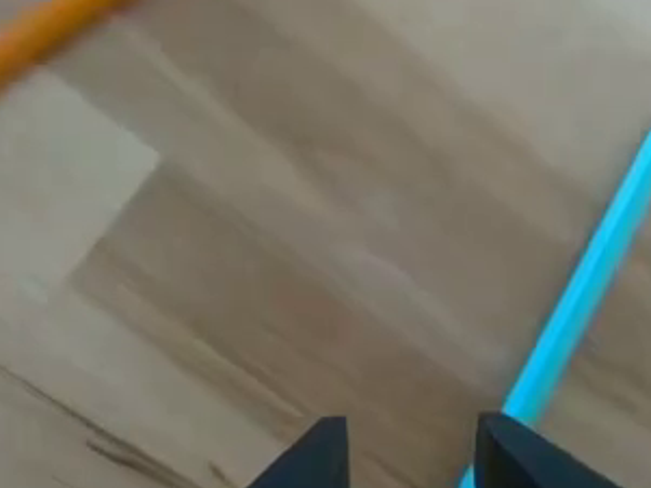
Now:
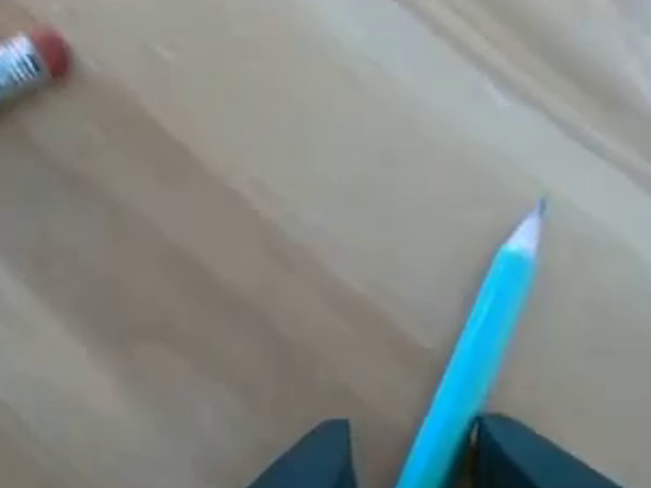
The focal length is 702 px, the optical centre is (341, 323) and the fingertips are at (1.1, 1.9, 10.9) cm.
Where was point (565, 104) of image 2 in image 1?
out of view
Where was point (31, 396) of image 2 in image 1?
[247, 195]
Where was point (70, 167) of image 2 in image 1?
[248, 11]
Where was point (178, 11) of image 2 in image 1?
out of view
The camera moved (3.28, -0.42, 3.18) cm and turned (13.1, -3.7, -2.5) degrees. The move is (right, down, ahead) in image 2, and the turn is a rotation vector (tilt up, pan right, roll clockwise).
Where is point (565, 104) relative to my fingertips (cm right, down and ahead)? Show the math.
In image 1: out of view, so can't triangulate
Depth by eye ≈ 11.0 cm
Right of the camera = (x − centre x) × depth ÷ focal length = (565 − 341) × 11.0 ÷ 702 = 3.5 cm
Down from the camera = (y − centre y) × depth ÷ focal length = (104 − 323) × 11.0 ÷ 702 = -3.4 cm
From the fingertips = (right, down, depth) − fingertips = (3.5, -3.4, 11.0) − (1.1, 1.9, 10.9) = (2.4, -5.3, 0.1) cm
Is that point where the fingertips would close? no
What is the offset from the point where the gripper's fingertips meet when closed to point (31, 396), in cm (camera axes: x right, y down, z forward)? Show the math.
In image 1: (247, 195)
Lens distortion: small
With the camera's turn undone = (247, 195) rotated by (-13.1, 3.7, 2.5) degrees = (296, 354)
Disparity in x = 296 − 31 = 265 px
Pixels from centre = 296 − 341 = -45 px
Depth = (focal length × move right − pixels from centre × move ahead) ÷ disparity = (702 × 3.28 − (-45) × 3.18) ÷ 265 = (2302.56 − (-143.1)) ÷ 265 = 2445.66 ÷ 265 = 9.2 cm
Right of the camera = (x − centre x) × depth ÷ focal length = (31 − 341) × 9.2 ÷ 702 = -4.1 cm
Down from the camera = (y − centre y) × depth ÷ focal length = (396 − 323) × 9.2 ÷ 702 = 1.0 cm
From the fingertips = (right, down, depth) − fingertips = (-4.1, 1.0, 9.2) − (1.1, 1.9, 10.9) = (-5.2, -0.9, -1.7) cm
Is that point where the fingertips would close? no
